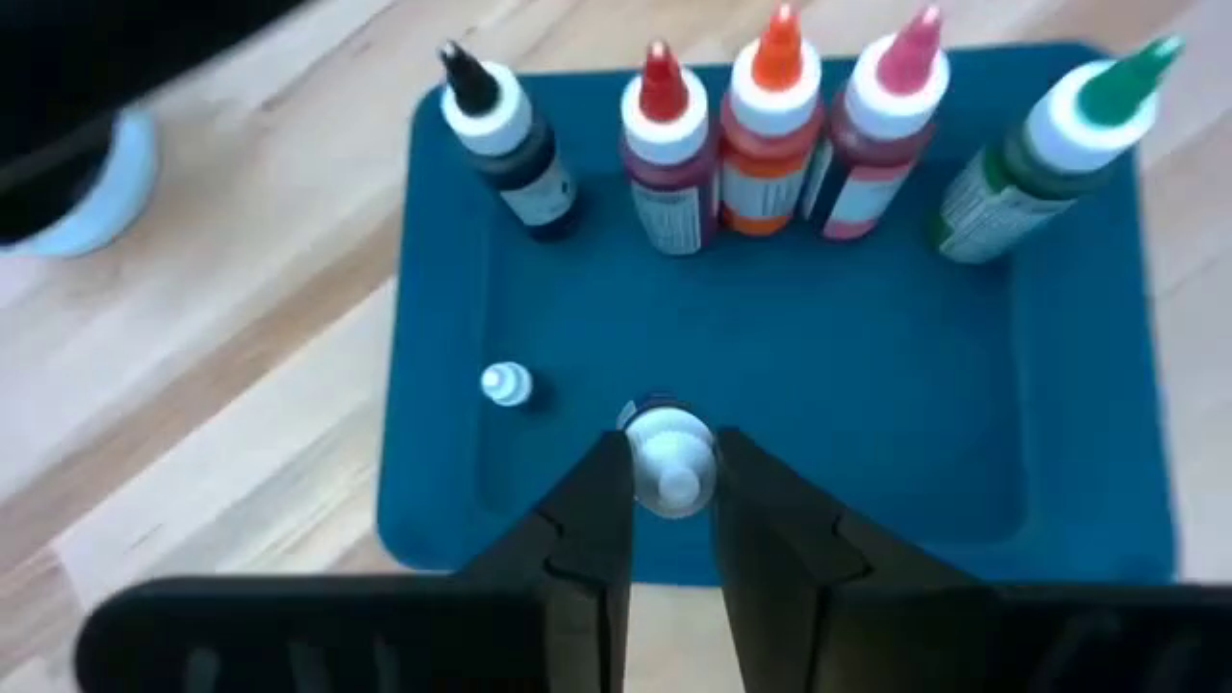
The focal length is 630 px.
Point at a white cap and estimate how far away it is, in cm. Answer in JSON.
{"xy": [668, 493], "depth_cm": 9.4}
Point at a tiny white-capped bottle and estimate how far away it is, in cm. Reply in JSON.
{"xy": [505, 385], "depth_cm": 24.7}
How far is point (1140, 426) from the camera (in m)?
0.193
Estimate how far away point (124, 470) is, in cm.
31.6
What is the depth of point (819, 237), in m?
0.280
